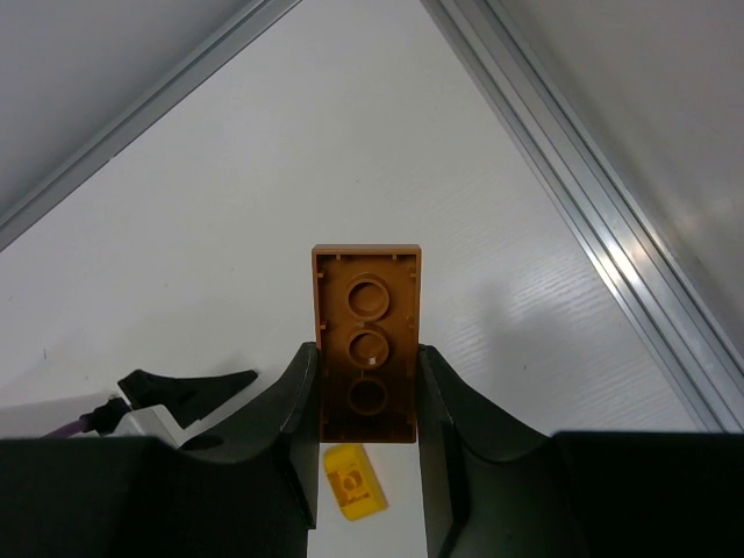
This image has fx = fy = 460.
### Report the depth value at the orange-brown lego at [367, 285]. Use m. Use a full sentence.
The orange-brown lego at [367, 285] appears at a camera distance of 0.132 meters.

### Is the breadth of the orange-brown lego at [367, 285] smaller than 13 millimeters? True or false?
false

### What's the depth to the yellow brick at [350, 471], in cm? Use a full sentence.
The yellow brick at [350, 471] lies at roughly 37.3 centimeters from the camera.

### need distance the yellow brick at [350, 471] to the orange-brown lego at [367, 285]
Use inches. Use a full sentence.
The actual distance between the yellow brick at [350, 471] and the orange-brown lego at [367, 285] is close to 11.3 inches.

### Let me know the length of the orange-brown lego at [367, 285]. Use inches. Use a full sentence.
End to end, the orange-brown lego at [367, 285] spans about 2.3 inches.

